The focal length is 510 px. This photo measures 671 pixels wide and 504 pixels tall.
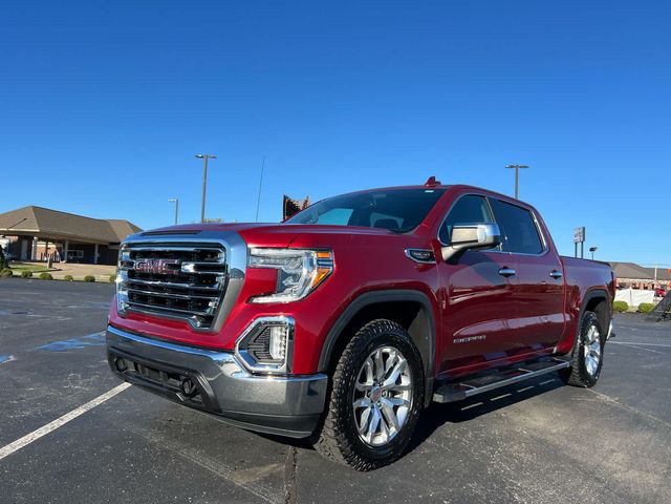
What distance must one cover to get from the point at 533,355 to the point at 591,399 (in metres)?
1.07

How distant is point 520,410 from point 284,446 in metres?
2.44

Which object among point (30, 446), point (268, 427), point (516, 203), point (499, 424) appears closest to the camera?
point (268, 427)

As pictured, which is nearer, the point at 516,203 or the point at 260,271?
the point at 260,271

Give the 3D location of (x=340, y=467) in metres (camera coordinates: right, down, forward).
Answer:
(0.03, 1.34, 3.20)

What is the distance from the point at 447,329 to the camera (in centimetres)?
370

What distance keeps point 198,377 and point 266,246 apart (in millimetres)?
818

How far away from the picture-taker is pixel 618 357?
27.9 feet

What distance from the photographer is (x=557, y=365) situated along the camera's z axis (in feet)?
15.9

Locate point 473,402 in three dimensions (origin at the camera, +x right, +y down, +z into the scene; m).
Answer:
(1.34, 1.46, 5.00)

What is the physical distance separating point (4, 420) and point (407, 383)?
301 cm

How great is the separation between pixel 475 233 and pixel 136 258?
2.36 meters

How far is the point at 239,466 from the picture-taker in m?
3.16

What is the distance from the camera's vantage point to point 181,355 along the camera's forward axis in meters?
2.93

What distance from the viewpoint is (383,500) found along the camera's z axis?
9.19 feet

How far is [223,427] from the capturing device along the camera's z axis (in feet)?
12.7

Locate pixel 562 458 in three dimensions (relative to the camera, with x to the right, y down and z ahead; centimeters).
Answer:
(158, 144, 358)

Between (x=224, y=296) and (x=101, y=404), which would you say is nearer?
(x=224, y=296)

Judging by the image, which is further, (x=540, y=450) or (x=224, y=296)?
(x=540, y=450)

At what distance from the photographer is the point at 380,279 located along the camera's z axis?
318 cm

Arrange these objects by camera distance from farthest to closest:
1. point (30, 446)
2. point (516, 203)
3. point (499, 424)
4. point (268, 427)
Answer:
point (516, 203) → point (499, 424) → point (30, 446) → point (268, 427)

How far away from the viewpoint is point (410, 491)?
2926 mm

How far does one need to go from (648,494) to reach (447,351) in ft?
4.72
